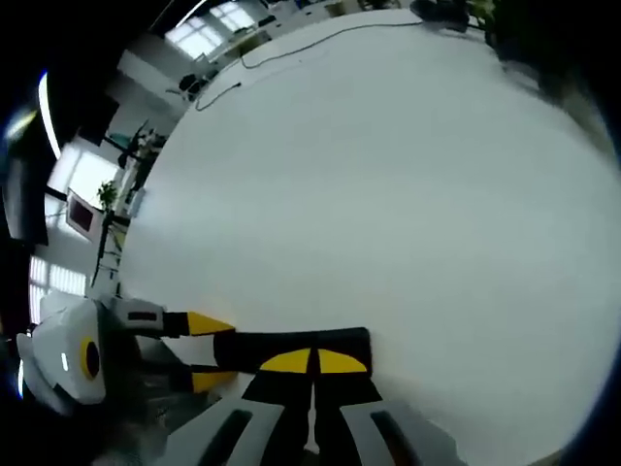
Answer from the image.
Seen from the camera, pixel (462, 347) lies at a depth of 3.9 inches.
From pixel (223, 216) to pixel (460, 206) it is 9.8 inches.
Pixel (451, 124) and pixel (223, 216) differ in depth, and the closer of them is pixel (451, 124).
Looking through the camera, pixel (466, 128) is about 5.0 inches away.
The range from the camera to pixel (234, 88) is 16.3 inches.
